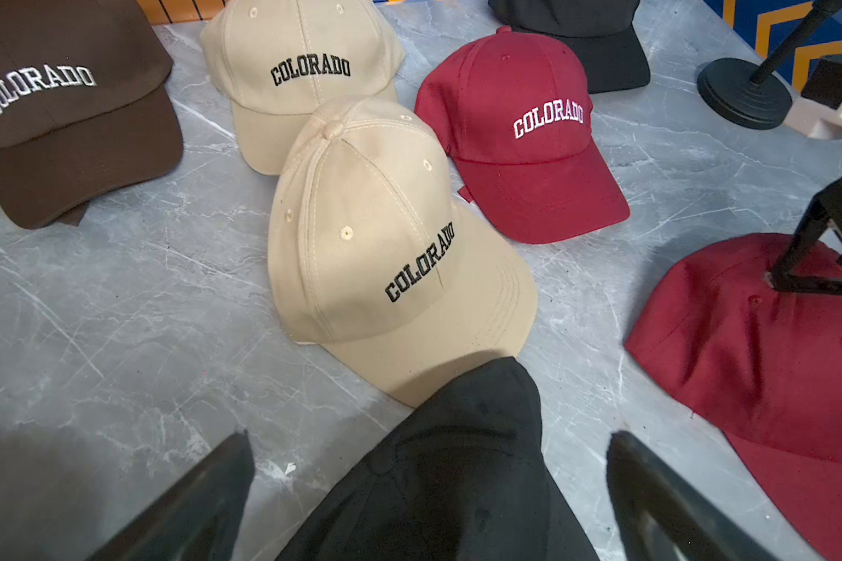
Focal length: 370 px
What's the range from the camera to the brown cap at pixel (51,64)?
A: 5.2 centimeters B: 31.2 centimeters C: 9.5 centimeters D: 17.2 centimeters
-> B: 31.2 centimeters
What's the range from the camera to the beige cap at pixel (299,41)?
A: 35.3 centimeters B: 25.0 centimeters
-> A: 35.3 centimeters
I need to center on the beige cap at pixel (299,41). Shift left or right?
A: left B: right
-> A: left
